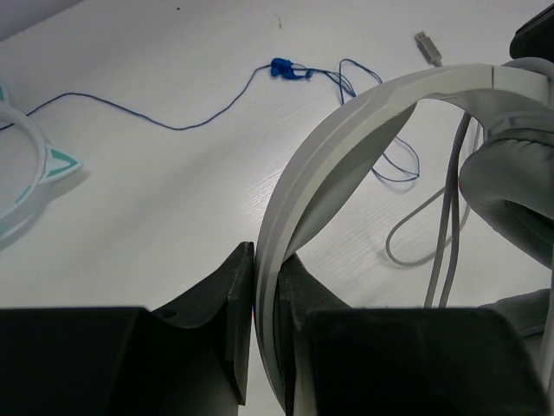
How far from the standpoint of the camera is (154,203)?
407 mm

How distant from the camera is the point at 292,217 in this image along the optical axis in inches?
4.35

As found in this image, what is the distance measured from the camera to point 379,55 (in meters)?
0.461

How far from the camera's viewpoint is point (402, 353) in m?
0.031

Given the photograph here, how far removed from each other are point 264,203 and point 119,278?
18.8 cm

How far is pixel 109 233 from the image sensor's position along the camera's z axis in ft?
1.305

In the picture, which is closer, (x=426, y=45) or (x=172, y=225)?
(x=172, y=225)

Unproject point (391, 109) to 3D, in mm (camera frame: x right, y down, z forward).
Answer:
(36, -33, 108)

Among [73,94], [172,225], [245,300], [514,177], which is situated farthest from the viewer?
[73,94]

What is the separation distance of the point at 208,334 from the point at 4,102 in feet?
1.647

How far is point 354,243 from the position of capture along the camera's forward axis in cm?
40.0

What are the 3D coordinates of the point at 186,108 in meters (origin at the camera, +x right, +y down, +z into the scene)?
(-0.121, -0.135, 0.438)

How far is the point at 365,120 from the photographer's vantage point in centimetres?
10.7

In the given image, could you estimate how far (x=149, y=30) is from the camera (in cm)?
46.5

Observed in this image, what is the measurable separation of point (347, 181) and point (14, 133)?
18.59 inches

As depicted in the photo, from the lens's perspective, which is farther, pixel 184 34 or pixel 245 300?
pixel 184 34

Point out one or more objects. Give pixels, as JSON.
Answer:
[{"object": "band", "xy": [346, 130]}]

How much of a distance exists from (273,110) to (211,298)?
386 millimetres
